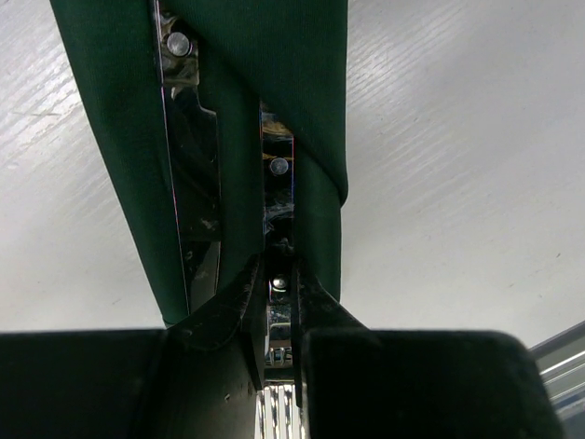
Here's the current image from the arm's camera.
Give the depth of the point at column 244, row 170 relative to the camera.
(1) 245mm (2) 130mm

2

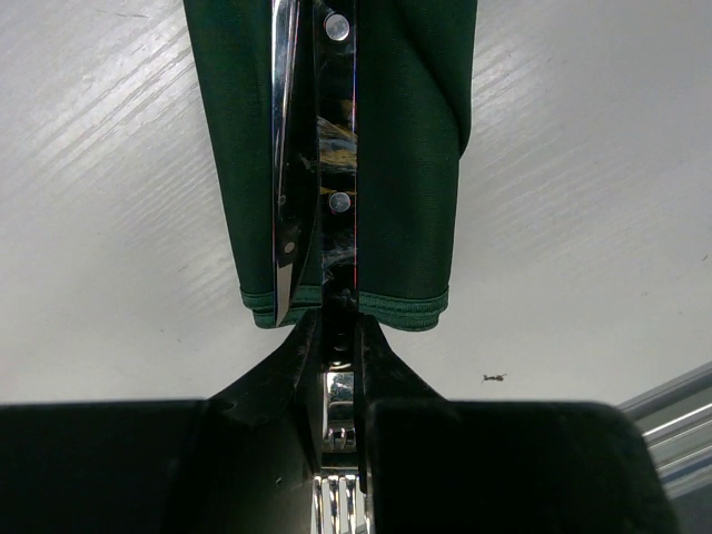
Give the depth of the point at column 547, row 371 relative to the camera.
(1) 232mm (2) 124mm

1

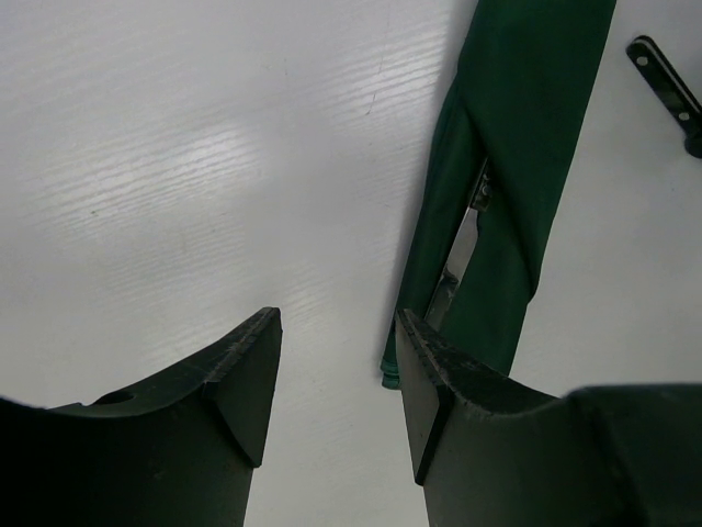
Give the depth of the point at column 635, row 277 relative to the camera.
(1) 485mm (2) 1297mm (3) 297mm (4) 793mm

3

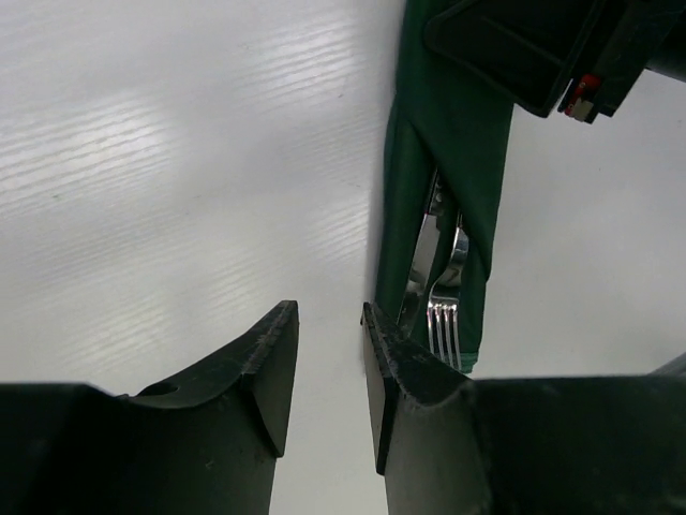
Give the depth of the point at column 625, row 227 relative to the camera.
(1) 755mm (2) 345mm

2

